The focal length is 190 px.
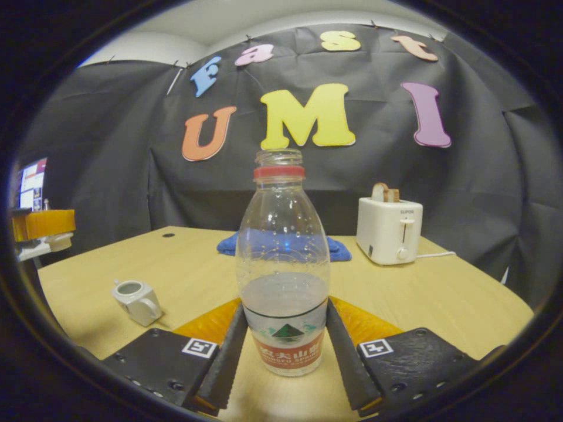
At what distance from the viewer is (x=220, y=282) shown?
0.345 m

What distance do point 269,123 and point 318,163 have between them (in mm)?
285

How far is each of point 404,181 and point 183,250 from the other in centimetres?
76.0

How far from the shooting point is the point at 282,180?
0.101 meters

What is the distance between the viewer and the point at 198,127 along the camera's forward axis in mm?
830

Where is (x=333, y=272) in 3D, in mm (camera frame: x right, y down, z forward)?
(113, 150, 377)

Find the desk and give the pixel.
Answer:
(440, 299)

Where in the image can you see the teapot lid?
(58, 241)

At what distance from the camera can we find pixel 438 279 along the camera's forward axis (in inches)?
10.18

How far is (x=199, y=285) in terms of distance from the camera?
12.85 inches

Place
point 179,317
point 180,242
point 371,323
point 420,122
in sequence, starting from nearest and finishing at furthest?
point 371,323, point 179,317, point 420,122, point 180,242

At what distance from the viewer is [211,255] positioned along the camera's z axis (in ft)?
1.635

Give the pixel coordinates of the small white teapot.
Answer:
(136, 300)

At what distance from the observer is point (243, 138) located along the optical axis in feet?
2.403

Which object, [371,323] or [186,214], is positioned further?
[186,214]

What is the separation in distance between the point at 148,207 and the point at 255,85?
104.3 centimetres

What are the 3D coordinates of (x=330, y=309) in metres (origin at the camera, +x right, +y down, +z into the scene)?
(0.032, 0.076, 0.108)

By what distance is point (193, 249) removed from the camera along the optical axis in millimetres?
543

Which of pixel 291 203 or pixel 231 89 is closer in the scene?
pixel 291 203

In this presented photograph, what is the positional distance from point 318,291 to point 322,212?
56.8cm

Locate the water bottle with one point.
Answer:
[285, 264]
